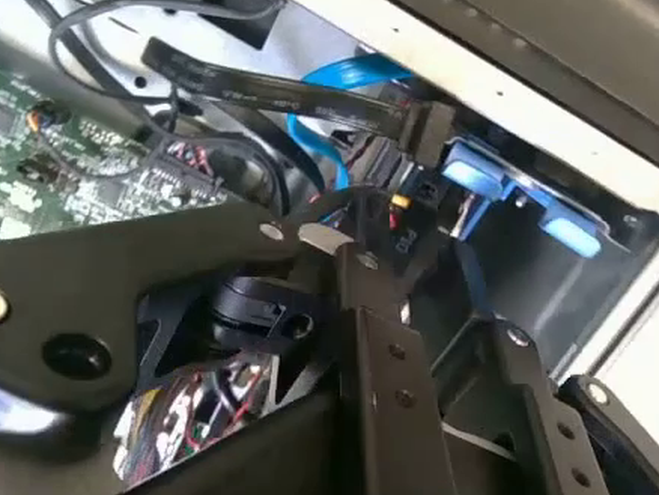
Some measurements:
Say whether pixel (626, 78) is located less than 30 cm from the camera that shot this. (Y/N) Y.
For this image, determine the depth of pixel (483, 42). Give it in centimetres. The depth of pixel (483, 42) is 13.5 cm.
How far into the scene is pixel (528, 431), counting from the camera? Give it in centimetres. The distance between the lens and pixel (528, 431) is 8.8 cm.
